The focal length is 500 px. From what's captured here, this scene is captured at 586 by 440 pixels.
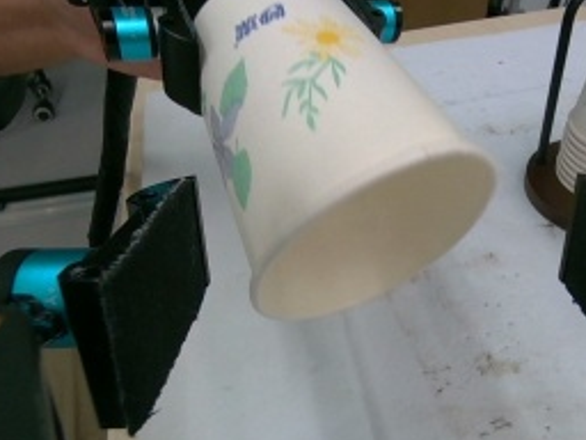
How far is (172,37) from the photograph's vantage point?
14.3 centimetres

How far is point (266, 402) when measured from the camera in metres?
0.239

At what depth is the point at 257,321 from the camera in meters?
0.278

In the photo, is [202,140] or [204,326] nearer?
[204,326]

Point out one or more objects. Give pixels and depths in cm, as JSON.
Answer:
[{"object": "cup", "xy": [319, 154], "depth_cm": 10.8}]

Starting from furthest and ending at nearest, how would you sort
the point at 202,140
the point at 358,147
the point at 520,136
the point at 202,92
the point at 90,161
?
the point at 90,161
the point at 202,140
the point at 520,136
the point at 202,92
the point at 358,147

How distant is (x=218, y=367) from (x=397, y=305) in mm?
101

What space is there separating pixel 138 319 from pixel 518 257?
26.4cm

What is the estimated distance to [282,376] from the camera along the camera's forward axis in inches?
9.80

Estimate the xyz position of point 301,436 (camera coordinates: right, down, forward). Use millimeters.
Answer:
(4, 98, 224)

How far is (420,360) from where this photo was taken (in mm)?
245

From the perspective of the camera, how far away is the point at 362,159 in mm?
103

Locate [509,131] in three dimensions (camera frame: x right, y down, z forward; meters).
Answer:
(0.177, -0.072, 0.392)

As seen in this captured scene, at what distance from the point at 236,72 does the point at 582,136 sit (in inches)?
9.82

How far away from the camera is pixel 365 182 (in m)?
0.101

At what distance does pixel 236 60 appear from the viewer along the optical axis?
0.132 meters

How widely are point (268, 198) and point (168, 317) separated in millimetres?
37

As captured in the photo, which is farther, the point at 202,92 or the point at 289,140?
the point at 202,92
